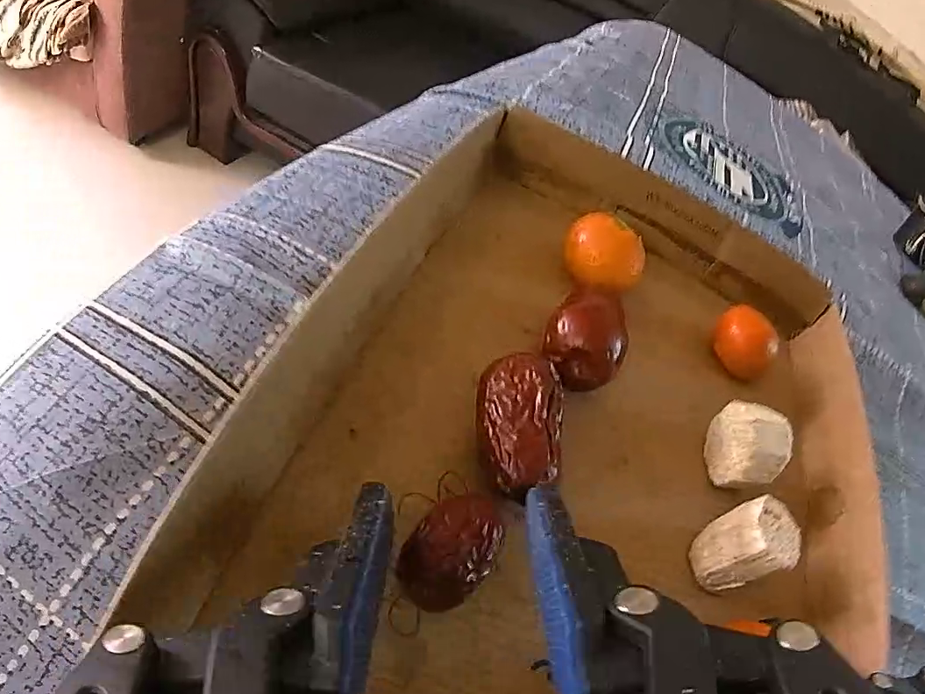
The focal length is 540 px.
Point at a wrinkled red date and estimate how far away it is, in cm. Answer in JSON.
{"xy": [451, 549], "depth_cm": 12.5}
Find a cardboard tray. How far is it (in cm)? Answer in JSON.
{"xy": [324, 330], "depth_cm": 14.3}
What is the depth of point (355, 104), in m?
0.969
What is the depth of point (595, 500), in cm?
16.2
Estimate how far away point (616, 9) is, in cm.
109.5
